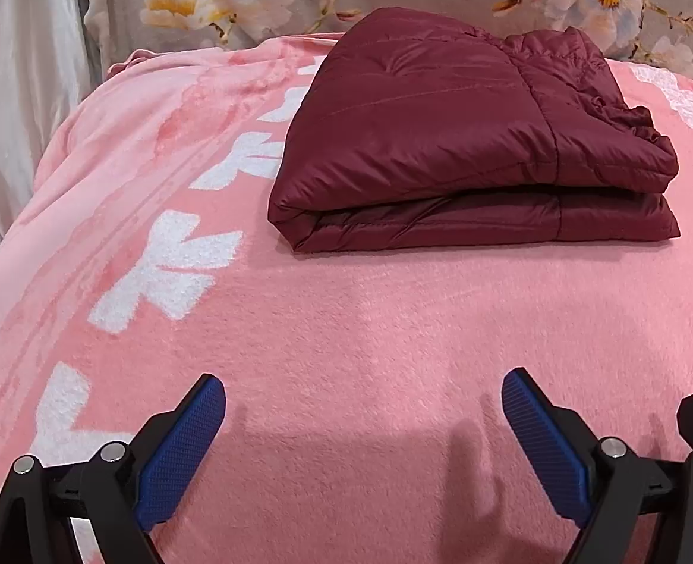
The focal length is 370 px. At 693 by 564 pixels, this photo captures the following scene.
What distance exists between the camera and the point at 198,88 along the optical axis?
1.347ft

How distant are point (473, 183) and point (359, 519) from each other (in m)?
0.156

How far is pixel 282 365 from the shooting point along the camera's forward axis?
0.161 metres

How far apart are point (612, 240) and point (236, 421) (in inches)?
8.85

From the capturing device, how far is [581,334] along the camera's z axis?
0.466ft

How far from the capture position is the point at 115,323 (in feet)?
0.648

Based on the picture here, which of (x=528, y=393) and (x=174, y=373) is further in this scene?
(x=174, y=373)

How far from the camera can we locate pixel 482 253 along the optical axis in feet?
0.621

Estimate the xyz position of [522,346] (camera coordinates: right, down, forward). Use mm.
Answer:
(77, 29, 145)

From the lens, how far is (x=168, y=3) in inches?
17.82

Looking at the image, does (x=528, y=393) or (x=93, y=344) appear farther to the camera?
(x=93, y=344)

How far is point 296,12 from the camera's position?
49.4cm

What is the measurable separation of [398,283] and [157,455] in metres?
0.140

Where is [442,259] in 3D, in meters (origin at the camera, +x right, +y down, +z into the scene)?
(0.051, -0.012, 0.192)

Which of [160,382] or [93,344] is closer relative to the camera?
[160,382]

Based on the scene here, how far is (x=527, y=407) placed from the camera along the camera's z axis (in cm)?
9.2

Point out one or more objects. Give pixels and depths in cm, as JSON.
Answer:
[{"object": "pink fleece blanket", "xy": [361, 323], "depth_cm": 17.1}]

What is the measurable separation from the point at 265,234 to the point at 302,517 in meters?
0.173
